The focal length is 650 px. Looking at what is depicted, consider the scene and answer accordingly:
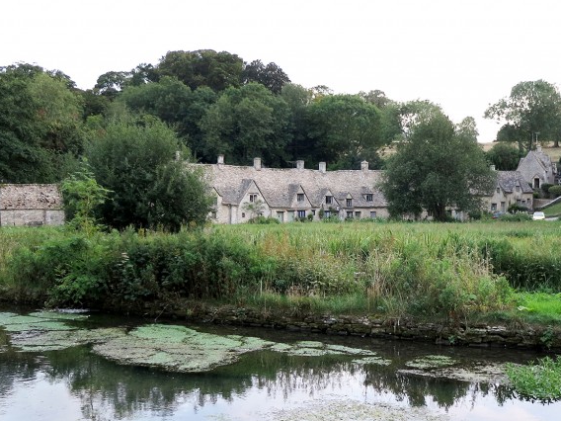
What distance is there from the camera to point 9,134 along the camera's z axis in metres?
51.1

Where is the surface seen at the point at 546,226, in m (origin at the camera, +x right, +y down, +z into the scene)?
(15.38, 0.91, 36.40)

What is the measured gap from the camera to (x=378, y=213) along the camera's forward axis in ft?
243

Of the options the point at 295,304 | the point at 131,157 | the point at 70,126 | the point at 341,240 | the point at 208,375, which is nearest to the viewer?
the point at 208,375

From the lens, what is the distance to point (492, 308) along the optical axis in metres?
12.6

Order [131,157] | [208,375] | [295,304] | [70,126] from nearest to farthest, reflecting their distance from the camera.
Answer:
[208,375], [295,304], [131,157], [70,126]

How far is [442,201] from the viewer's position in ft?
191

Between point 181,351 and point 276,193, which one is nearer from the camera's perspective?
point 181,351

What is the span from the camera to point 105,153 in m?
25.6

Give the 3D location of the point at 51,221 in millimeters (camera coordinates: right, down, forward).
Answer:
(-16972, 949, 50662)

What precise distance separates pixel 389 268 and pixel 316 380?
4.45 metres

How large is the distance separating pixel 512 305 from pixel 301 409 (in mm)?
5653

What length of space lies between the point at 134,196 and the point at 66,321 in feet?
31.4

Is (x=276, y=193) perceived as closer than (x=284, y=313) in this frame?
No

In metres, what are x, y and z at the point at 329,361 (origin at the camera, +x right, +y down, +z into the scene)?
(0.91, 2.80, 11.91)

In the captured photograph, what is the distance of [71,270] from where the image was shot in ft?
57.0

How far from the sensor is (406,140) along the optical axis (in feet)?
203

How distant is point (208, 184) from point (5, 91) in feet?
98.2

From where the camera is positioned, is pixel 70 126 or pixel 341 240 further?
pixel 70 126

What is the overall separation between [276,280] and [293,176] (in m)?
58.8

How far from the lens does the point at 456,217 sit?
64334 millimetres

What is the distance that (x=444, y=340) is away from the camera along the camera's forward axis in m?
12.7

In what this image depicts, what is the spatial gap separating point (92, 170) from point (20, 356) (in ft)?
43.4
